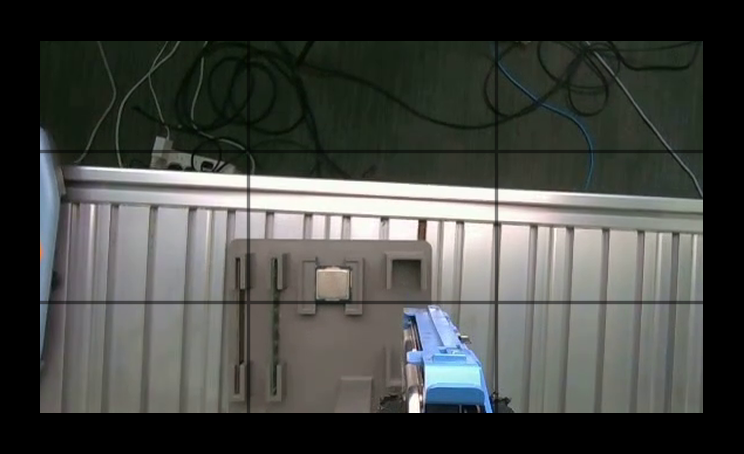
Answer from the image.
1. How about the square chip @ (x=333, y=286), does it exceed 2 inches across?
nope
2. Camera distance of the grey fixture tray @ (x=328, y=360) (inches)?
about 18.6 inches
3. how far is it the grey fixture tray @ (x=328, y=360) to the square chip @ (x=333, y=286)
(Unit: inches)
about 3.1 inches
